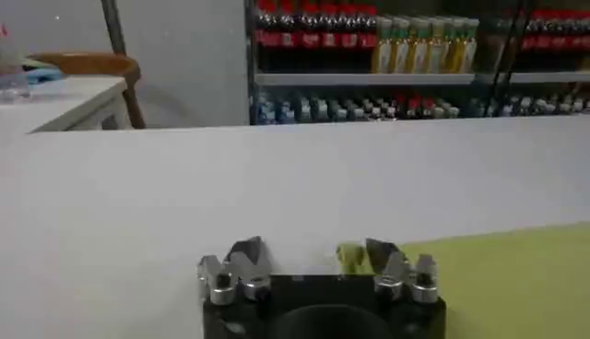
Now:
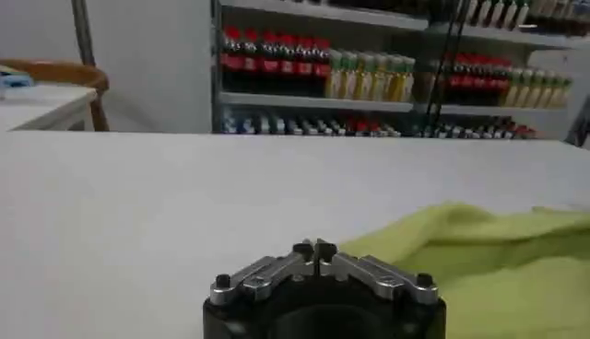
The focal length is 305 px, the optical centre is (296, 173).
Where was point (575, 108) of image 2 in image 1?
out of view
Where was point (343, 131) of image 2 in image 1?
[392, 110]
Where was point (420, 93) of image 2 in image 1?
[485, 60]
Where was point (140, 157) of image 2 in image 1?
[176, 160]
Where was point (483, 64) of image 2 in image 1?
[563, 20]
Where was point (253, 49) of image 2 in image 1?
[291, 22]
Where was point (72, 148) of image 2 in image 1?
[96, 152]
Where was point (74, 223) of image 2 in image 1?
[90, 272]
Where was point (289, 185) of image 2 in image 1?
[376, 195]
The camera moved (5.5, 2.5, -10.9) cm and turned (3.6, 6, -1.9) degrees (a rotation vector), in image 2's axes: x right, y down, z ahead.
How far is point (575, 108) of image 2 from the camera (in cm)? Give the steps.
Match in image 1: out of view, so can't triangulate
Estimated depth ~ 213.9 cm
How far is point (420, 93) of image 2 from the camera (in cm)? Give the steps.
Match in image 1: (485, 60)
Lens distortion: small
Without the rotation = (485, 60) rotated by (-3.6, -6, 1.9) degrees = (443, 92)
Disparity in x = 443 - 420 = 23 px
Pixels from centre = 443 - 296 = 147 px
Depth = (focal length * move right - pixels from centre * move ahead) / disparity = (305 * 5.5 - 147 * (-10.9)) / 23 = (1677.5 - (-1602.3)) / 23 = 3279.8 / 23 = 142.6 cm
